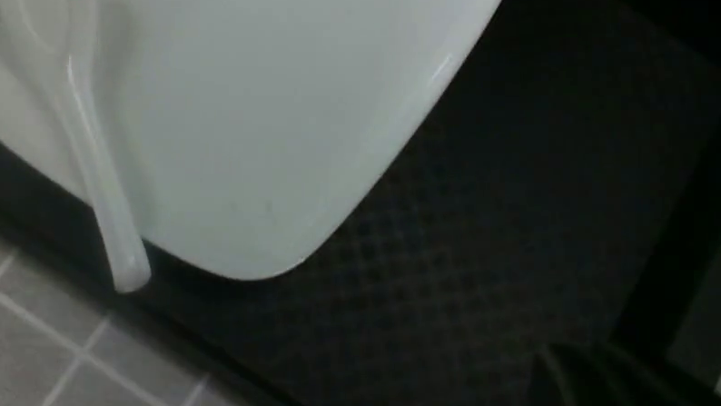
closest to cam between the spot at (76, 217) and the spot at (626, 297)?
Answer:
The spot at (76, 217)
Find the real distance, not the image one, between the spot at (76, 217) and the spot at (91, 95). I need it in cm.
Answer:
5.4 cm
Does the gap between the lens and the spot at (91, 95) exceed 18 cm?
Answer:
Yes
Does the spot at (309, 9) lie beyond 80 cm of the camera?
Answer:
No
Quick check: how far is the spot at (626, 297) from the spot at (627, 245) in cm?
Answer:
2.4 cm
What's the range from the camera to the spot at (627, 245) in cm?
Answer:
40.1 cm
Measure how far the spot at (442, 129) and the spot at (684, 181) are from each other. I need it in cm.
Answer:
12.2 cm
